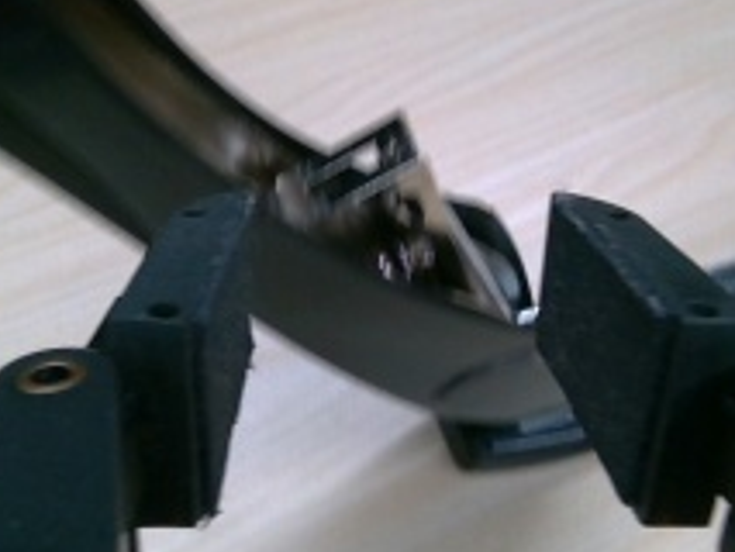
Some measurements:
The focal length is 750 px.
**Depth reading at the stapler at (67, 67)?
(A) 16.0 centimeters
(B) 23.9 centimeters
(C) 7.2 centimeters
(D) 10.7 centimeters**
D

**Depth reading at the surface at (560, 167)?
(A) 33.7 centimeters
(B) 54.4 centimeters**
A

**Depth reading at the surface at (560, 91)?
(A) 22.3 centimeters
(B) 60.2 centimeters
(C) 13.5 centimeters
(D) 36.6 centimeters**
D

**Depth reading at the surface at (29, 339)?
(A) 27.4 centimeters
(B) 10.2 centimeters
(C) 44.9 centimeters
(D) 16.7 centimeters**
A

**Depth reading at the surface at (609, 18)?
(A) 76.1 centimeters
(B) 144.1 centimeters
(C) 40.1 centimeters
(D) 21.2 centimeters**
C

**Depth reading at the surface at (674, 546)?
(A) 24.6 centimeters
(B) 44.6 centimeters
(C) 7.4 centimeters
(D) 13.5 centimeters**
A

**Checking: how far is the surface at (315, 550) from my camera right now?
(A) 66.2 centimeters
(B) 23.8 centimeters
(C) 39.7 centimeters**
B

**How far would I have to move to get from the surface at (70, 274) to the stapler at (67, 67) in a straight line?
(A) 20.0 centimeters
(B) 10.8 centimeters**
A

